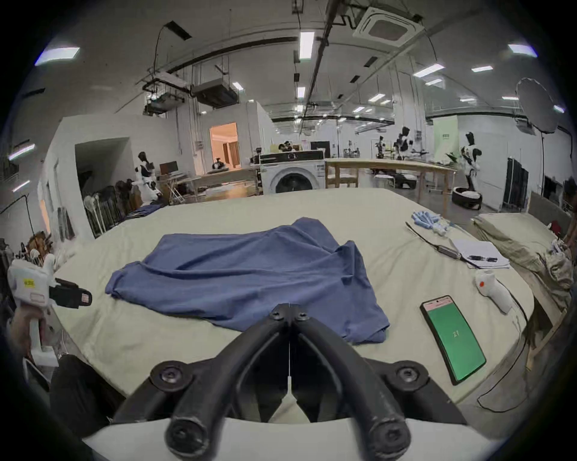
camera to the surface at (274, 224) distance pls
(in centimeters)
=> About 62.5 centimeters.
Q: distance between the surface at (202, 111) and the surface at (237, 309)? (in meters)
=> About 7.490 meters.
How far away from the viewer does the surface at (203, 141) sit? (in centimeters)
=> About 553.2 centimeters.
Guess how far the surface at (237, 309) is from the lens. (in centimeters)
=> About 26.0 centimeters.
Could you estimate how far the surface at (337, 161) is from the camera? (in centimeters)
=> About 143.5 centimeters.
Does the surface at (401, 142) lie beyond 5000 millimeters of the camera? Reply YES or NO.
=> NO.
